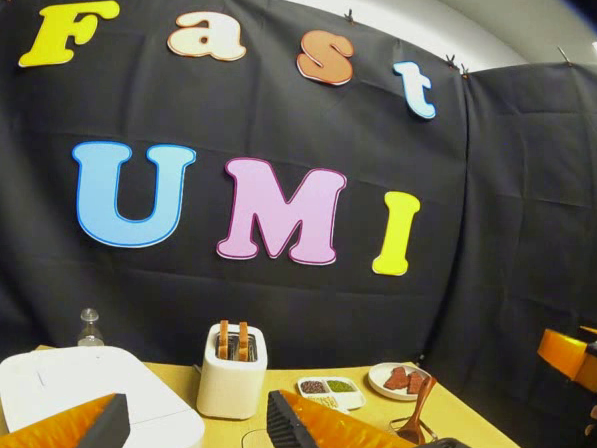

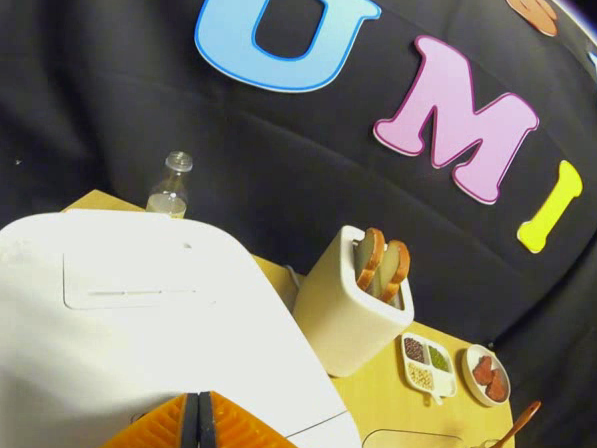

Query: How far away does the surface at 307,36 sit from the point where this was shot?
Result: 49.8 cm
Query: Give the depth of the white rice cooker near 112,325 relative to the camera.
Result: 15.3 cm
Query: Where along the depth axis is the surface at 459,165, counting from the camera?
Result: 62.9 cm
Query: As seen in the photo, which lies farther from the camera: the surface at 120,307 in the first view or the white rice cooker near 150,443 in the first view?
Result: The surface at 120,307 in the first view
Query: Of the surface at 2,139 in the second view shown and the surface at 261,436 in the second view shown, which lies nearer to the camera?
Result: The surface at 261,436 in the second view shown
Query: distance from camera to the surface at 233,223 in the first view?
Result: 81.9 cm
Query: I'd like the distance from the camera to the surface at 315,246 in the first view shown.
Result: 87.6 cm
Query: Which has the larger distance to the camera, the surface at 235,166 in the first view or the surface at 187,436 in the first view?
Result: The surface at 235,166 in the first view
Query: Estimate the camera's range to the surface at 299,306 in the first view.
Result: 86.0 cm
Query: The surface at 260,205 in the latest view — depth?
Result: 63.6 cm
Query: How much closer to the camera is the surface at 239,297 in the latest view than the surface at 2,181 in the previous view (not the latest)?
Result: 34.2 cm
